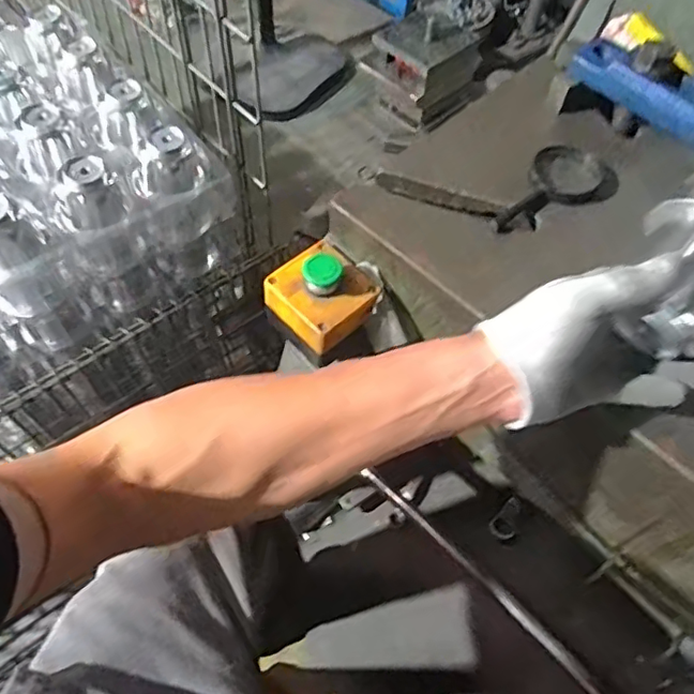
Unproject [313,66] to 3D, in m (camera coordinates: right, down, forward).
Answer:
(-0.095, -0.790, 1.681)

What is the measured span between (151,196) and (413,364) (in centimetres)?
52.5

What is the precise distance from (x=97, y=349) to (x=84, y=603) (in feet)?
1.082

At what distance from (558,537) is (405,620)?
31.0 centimetres

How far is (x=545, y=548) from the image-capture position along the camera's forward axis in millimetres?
1070

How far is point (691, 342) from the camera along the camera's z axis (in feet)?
1.168

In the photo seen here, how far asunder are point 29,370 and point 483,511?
2.667ft

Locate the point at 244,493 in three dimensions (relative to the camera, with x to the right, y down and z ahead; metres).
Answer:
(-0.059, 0.084, 0.341)

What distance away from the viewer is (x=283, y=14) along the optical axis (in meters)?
2.014

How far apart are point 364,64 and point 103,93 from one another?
95.8 centimetres

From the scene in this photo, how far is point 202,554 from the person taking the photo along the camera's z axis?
0.595 m

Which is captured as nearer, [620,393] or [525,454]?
[620,393]

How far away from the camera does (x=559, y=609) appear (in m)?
1.020

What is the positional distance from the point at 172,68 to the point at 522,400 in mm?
716

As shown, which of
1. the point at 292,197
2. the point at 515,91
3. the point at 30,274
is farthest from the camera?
the point at 292,197

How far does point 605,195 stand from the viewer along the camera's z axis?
519 mm

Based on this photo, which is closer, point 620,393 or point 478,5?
point 620,393

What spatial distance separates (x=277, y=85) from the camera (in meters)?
1.643

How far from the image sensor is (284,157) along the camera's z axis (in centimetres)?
162.0

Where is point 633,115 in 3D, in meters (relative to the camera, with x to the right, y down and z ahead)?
(0.273, -0.221, 0.567)

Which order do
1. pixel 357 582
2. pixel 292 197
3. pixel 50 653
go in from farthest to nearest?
pixel 292 197 > pixel 357 582 > pixel 50 653

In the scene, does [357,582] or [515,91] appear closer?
[515,91]

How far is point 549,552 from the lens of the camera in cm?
106.5
